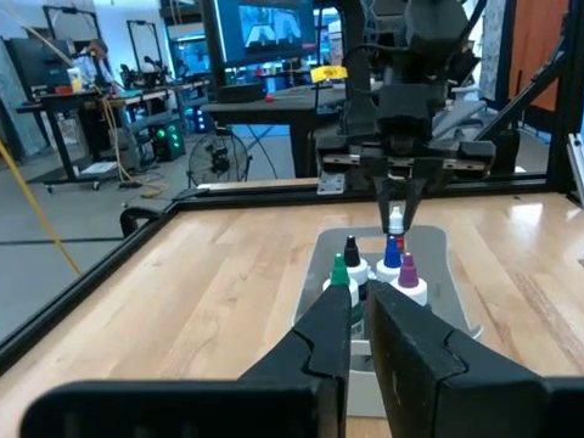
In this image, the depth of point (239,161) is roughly 3.5 m.
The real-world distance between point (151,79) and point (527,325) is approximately 4.9 m.
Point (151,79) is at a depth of 4.6 m.
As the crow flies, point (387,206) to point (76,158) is 5.0 m.
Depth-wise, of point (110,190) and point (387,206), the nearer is point (387,206).
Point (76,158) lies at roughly 4.6 m from the camera.
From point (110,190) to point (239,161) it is 1.5 m.
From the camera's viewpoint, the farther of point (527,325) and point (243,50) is point (243,50).
